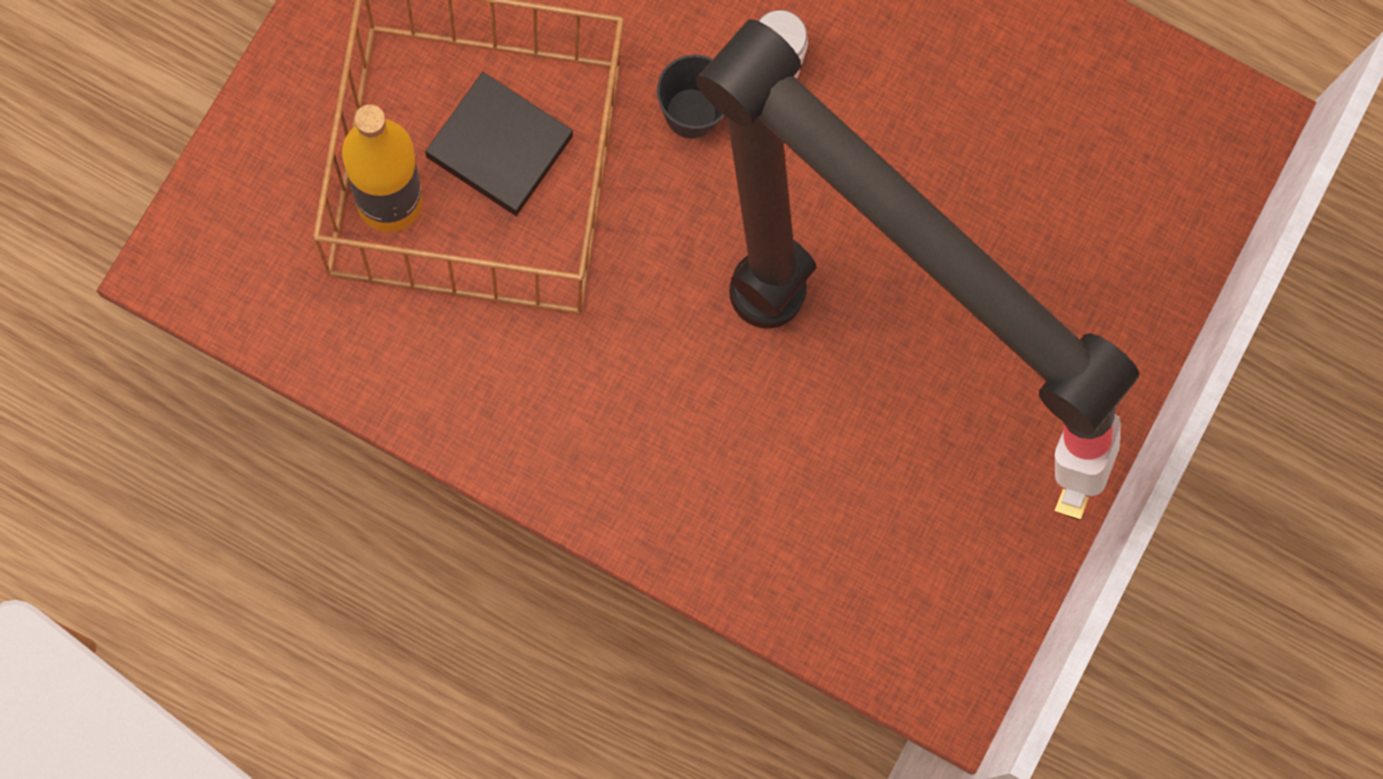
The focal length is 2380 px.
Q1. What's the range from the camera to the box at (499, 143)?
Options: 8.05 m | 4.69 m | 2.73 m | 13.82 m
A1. 2.73 m

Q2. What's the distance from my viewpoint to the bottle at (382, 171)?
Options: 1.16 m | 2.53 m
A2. 2.53 m

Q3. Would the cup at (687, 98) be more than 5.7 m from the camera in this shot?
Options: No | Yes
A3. No

